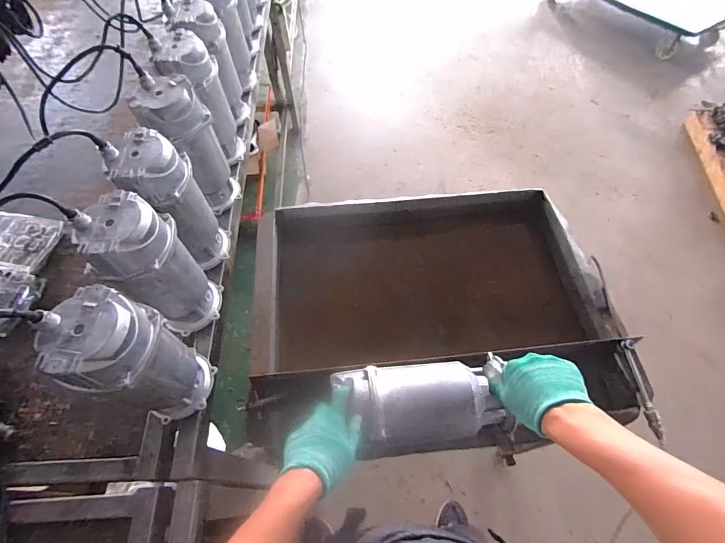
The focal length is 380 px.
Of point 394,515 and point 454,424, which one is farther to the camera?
point 394,515

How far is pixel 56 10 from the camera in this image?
1.503 m

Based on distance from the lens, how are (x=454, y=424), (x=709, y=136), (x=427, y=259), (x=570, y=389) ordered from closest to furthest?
(x=570, y=389) < (x=454, y=424) < (x=427, y=259) < (x=709, y=136)

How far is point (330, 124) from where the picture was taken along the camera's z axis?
246.5cm

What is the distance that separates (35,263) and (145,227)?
1.756ft

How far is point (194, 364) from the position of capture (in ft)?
2.200

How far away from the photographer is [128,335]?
497 mm

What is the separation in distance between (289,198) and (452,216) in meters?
1.198

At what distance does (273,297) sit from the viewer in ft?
2.805

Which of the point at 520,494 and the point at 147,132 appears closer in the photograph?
the point at 147,132

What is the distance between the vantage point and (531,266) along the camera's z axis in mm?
975

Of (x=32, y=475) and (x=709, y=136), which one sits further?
(x=709, y=136)

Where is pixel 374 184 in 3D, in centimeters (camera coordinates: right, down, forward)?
(6.6, -47.5, 207.6)

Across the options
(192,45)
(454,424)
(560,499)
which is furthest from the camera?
(560,499)

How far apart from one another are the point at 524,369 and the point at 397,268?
22.18 inches

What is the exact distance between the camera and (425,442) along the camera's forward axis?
0.623m

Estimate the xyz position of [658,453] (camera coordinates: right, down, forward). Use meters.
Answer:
(0.304, 0.187, 0.391)

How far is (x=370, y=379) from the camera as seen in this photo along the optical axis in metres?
0.615

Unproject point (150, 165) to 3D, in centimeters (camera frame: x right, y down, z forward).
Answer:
(-35.7, -17.9, 64.2)

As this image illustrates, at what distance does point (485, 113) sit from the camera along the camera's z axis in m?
2.501

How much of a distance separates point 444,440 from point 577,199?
1916 mm

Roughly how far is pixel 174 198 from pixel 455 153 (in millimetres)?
1856

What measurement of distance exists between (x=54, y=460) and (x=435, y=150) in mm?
2173
